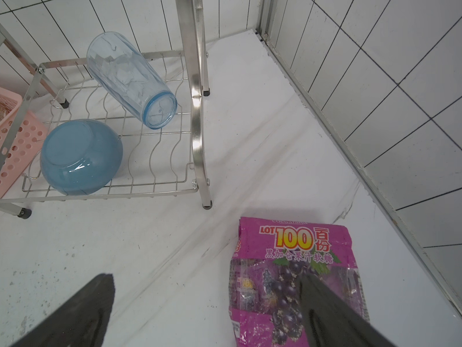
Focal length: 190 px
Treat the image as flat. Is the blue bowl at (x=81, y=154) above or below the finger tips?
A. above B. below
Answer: A. above
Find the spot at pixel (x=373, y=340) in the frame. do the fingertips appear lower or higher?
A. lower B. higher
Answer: B. higher
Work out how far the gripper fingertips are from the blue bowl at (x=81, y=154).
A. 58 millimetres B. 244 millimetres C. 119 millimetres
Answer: B. 244 millimetres
